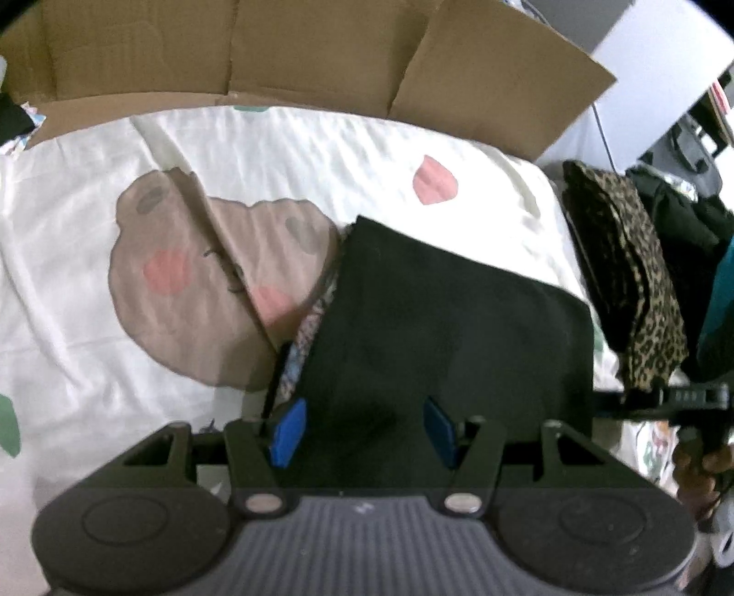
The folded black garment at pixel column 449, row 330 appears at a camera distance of 8.7 in.
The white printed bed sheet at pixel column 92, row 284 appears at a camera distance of 7.1 in.
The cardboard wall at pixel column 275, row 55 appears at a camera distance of 10.5 in.
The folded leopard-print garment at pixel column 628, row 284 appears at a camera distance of 11.1 in.
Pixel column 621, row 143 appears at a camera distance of 13.4 in.
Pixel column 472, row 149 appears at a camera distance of 14.6 in.
